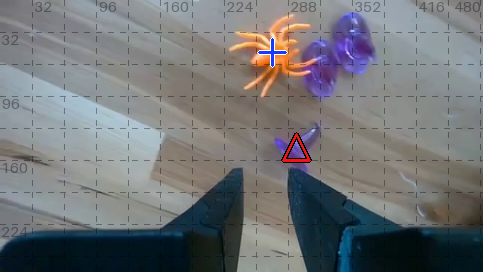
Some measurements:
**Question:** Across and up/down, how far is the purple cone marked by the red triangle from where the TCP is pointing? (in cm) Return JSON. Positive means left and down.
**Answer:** {"left_cm": -1.5, "down_cm": -0.6}

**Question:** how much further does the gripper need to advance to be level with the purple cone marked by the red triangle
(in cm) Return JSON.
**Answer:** {"estimate_cm": 2.0}

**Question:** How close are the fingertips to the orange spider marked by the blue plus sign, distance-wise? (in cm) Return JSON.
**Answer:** {"estimate_cm": 5.4}

